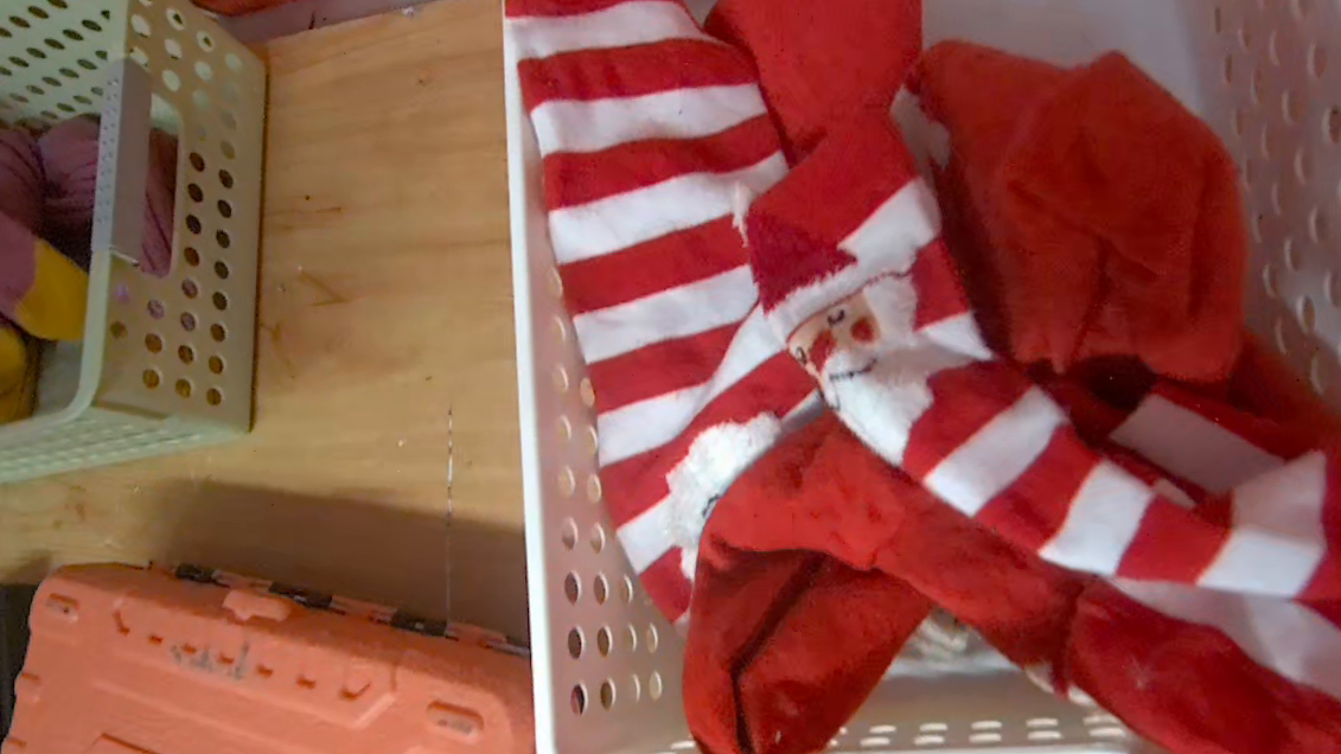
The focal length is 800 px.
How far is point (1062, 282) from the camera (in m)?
0.188
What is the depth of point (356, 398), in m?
0.372
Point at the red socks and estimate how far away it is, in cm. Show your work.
Position in the image: (1052, 232)
Edge pixels: (1084, 65), (1084, 359)
Span in pixels = 359 - 65 = 294 px
Actual span ≈ 6.7 cm
Depth = focal length · actual span / span in pixels = 800 · 6.7 / 294 = 18.2 cm
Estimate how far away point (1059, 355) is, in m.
0.198
